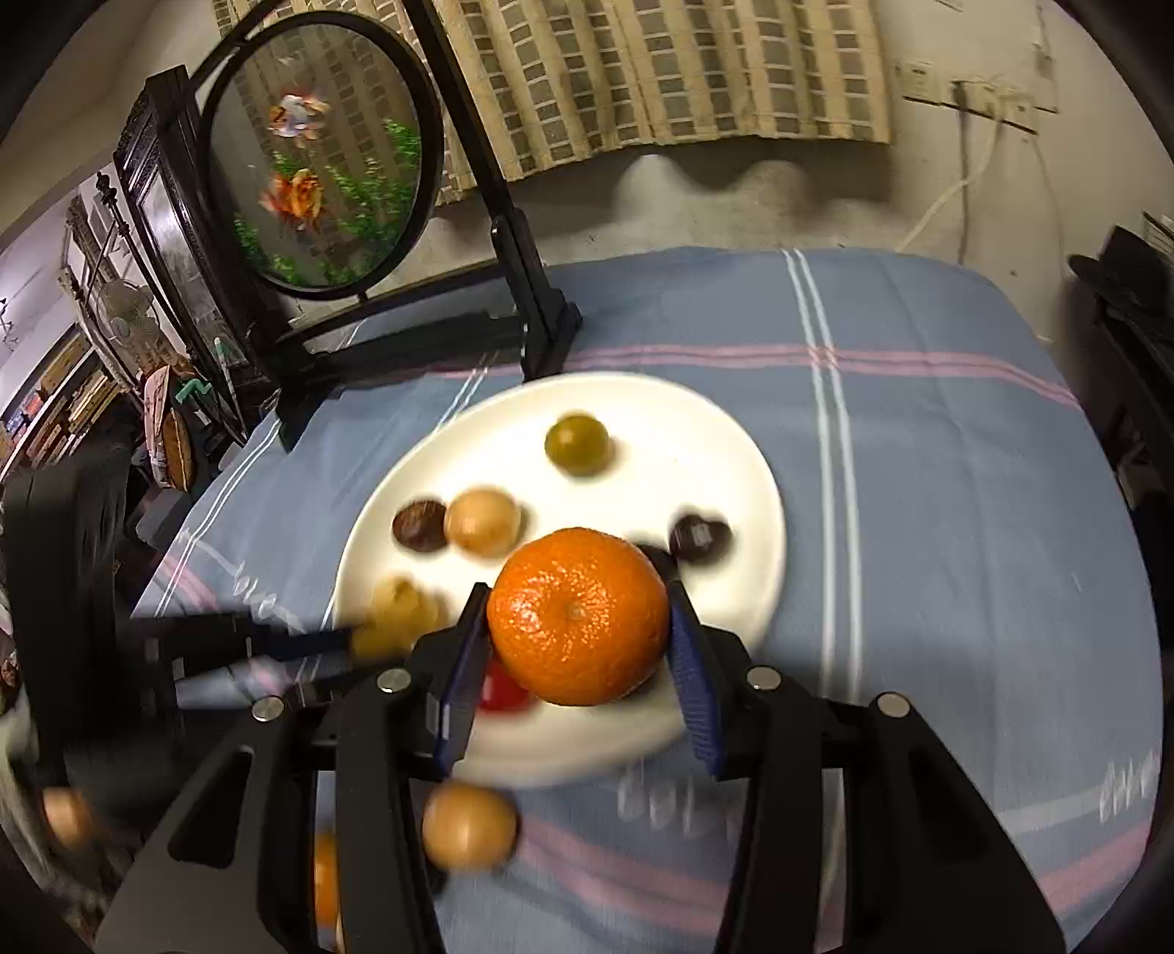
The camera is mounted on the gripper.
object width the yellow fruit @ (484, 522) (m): 0.044
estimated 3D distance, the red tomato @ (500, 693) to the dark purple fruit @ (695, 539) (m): 0.114
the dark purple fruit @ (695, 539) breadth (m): 0.029
